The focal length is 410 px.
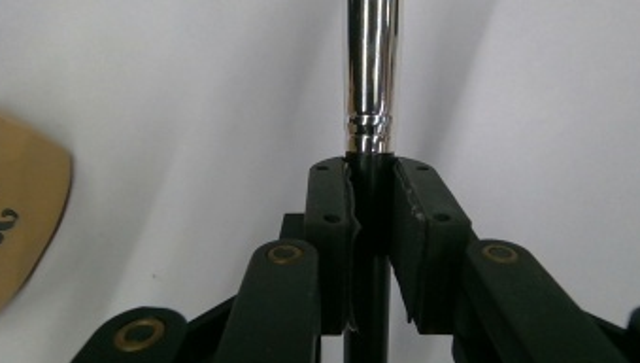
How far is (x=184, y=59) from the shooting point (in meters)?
0.158

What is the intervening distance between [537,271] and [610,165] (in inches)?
3.86

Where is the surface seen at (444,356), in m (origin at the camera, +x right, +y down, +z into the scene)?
(0.042, 0.059, 0.134)

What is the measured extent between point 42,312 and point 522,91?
7.47 inches

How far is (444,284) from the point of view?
74 mm

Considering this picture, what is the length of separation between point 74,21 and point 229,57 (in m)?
0.064

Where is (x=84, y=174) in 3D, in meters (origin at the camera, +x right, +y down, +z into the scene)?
(-0.087, -0.002, 0.156)

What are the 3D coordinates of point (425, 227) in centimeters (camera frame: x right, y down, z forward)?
(1.9, 0.8, 7.2)

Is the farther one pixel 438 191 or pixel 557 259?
pixel 557 259

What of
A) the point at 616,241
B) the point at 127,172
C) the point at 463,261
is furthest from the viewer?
the point at 127,172

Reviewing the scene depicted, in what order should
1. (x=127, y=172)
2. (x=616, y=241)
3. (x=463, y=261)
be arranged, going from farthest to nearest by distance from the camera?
(x=127, y=172) → (x=616, y=241) → (x=463, y=261)

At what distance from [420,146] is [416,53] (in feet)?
0.112

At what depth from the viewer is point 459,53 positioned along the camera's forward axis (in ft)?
0.481

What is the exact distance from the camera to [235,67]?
6.11 inches

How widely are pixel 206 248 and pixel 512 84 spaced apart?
0.124 metres

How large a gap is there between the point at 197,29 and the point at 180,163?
0.051m

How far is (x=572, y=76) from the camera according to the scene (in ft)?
0.464

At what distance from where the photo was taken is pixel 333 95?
0.492 feet

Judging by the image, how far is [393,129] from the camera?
0.089 m

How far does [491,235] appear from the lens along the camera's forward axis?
13.8 centimetres

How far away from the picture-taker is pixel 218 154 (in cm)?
15.2

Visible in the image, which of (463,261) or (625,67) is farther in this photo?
(625,67)
